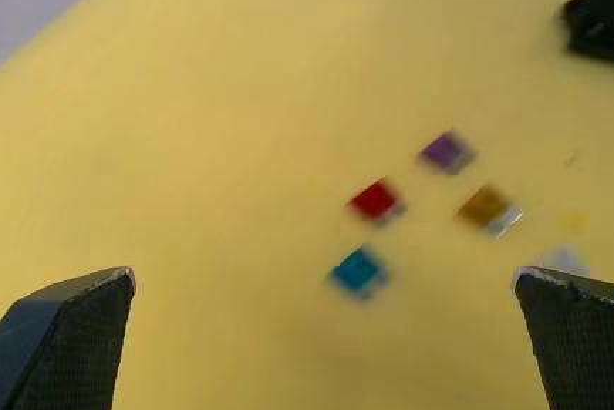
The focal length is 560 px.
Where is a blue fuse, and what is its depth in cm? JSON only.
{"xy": [358, 275], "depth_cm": 21.9}
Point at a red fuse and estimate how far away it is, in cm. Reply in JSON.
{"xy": [377, 201], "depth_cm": 23.6}
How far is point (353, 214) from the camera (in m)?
0.237
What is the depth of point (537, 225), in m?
0.214
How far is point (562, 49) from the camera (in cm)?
26.5
